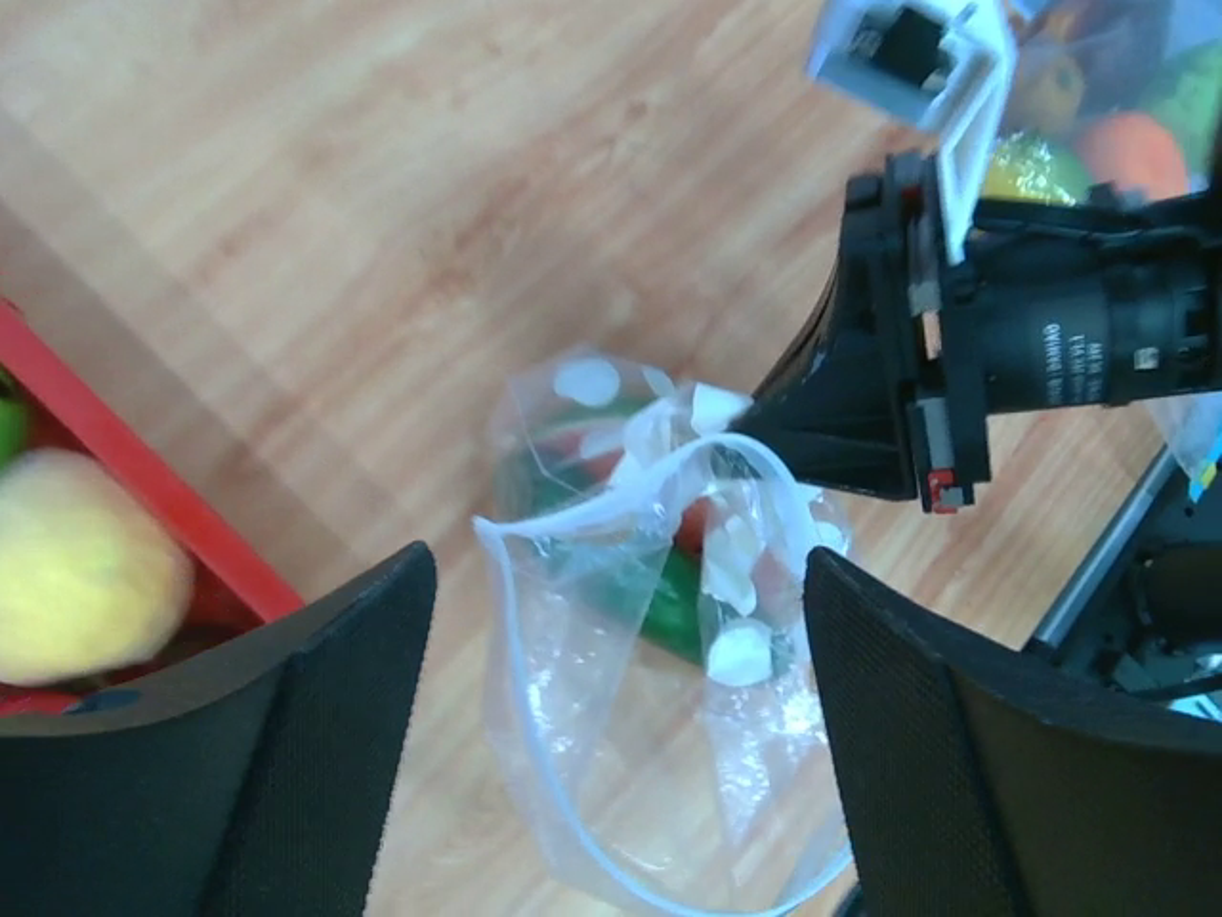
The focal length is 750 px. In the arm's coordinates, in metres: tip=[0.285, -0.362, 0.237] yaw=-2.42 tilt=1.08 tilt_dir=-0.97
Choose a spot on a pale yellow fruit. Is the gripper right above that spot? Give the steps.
Pale yellow fruit: at (96, 581)
Spot straight below the gripper: (555, 586)
Gap right in the image ≈ -0.154 m
Gap up in the image ≈ 0.000 m
Image right, in the arm's axes = (cos(yaw), sin(yaw)) = (cos(-2.42), sin(-2.42)) = (-0.751, -0.661)
Image up, in the arm's axes = (-sin(yaw), cos(yaw)) = (0.661, -0.751)
Move = gap right · image right + gap up · image up = -0.154 · (-0.751, -0.661) + 0.000 · (0.661, -0.751) = (0.116, 0.102) m
Goal = tip + move = (0.285, -0.362) + (0.116, 0.102) = (0.401, -0.260) m
Length of the move = √(0.116² + 0.102²) = 0.154 m
Lined up (within 0.02 m)? 0.154 ≥ 0.02, so no
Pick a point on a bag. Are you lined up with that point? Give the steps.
Bag: at (655, 717)
Spot straight below the gripper: (555, 586)
Gap right in the image ≈ 0.066 m
Gap up in the image ≈ -0.058 m
Image right, in the arm's axes = (cos(yaw), sin(yaw)) = (cos(-2.42), sin(-2.42)) = (-0.751, -0.661)
Image up, in the arm's axes = (-sin(yaw), cos(yaw)) = (0.661, -0.751)
Move = gap right · image right + gap up · image up = 0.066 · (-0.751, -0.661) + (-0.058) · (0.661, -0.751) = (-0.088, 0.000) m
Goal = tip + move = (0.285, -0.362) + (-0.088, 0.000) = (0.197, -0.362) m
Length of the move = √((-0.088)² + 0.000²) = 0.088 m
Lined up (within 0.02 m)? 0.088 ≥ 0.02, so no
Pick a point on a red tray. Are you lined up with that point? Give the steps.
Red tray: at (239, 591)
Spot straight below the gripper: (555, 586)
Gap right in the image ≈ -0.108 m
Gap up in the image ≈ -0.003 m
Image right, in the arm's axes = (cos(yaw), sin(yaw)) = (cos(-2.42), sin(-2.42)) = (-0.751, -0.661)
Image up, in the arm's axes = (-sin(yaw), cos(yaw)) = (0.661, -0.751)
Move = gap right · image right + gap up · image up = -0.108 · (-0.751, -0.661) + (-0.003) · (0.661, -0.751) = (0.079, 0.074) m
Goal = tip + move = (0.285, -0.362) + (0.079, 0.074) = (0.364, -0.288) m
Length of the move = √(0.079² + 0.074²) = 0.108 m
Lined up (within 0.02 m)? 0.108 ≥ 0.02, so no
